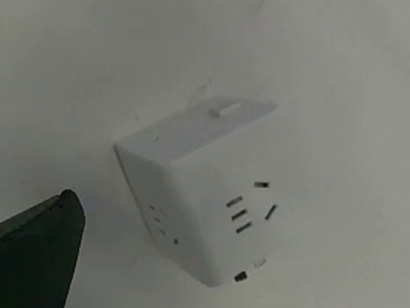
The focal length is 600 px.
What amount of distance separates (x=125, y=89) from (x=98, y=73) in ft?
0.05

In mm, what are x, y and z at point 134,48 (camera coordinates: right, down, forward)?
(-31, -48, 277)

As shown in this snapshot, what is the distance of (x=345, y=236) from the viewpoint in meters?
0.35

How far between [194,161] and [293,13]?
0.398 feet

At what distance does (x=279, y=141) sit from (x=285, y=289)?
0.12 m

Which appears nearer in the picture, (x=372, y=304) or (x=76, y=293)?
(x=76, y=293)

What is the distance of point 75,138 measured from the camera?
0.27 metres

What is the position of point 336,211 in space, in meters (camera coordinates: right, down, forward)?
(0.077, 0.034, 0.347)

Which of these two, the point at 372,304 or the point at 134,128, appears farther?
the point at 372,304

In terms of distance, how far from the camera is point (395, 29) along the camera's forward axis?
34.5 centimetres

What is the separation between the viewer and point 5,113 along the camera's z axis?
0.26 meters

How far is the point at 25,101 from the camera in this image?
259 mm

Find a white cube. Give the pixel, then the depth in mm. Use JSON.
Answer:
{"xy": [195, 189], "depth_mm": 235}

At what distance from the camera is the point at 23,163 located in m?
0.26

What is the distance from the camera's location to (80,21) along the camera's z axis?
0.866 ft

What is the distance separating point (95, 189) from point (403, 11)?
0.682ft

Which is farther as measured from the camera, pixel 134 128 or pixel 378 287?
pixel 378 287

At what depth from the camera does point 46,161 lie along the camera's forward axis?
267 mm
